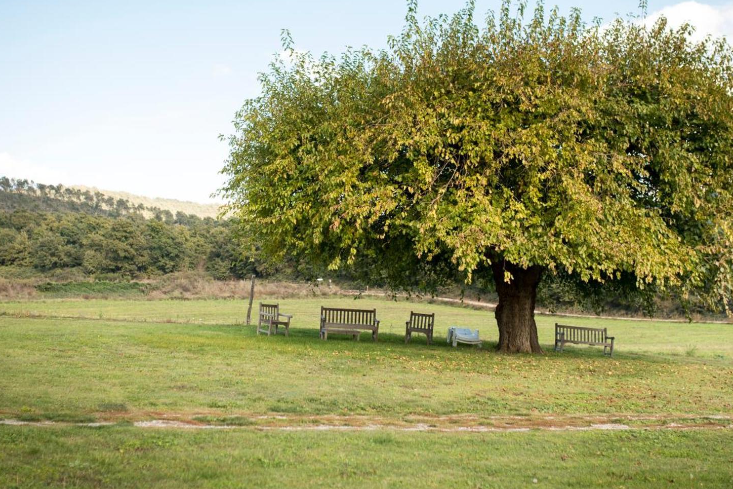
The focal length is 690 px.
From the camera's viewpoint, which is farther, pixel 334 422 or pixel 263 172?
pixel 263 172

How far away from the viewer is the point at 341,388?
1371 cm

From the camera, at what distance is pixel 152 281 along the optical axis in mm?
66336

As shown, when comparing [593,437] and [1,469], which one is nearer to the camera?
[1,469]

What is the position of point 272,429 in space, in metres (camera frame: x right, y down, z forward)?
(-1.30, 2.55, 9.66)

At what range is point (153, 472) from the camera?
22.8 feet

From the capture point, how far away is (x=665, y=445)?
31.9 feet

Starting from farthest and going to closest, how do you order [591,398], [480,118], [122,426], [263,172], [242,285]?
[242,285], [263,172], [480,118], [591,398], [122,426]

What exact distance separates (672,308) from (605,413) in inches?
2281

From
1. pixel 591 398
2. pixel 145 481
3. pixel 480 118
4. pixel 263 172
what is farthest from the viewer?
pixel 263 172

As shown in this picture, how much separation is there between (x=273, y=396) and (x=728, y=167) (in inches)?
590

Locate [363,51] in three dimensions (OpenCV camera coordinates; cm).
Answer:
(-11, -652, 2296)

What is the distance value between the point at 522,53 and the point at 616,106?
9.89 ft

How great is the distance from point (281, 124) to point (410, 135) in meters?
5.25

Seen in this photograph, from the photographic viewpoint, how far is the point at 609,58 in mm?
20487

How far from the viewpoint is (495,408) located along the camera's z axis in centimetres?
1234

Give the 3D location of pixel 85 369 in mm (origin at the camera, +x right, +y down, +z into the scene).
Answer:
(-5679, 2516, 14131)

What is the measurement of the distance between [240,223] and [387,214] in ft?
20.3

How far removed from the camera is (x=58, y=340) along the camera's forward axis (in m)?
19.1

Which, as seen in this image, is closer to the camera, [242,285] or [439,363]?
[439,363]

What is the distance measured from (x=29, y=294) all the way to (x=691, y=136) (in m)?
45.0

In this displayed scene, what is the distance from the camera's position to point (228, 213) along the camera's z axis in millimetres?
24151

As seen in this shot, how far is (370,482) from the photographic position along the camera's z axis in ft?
23.1
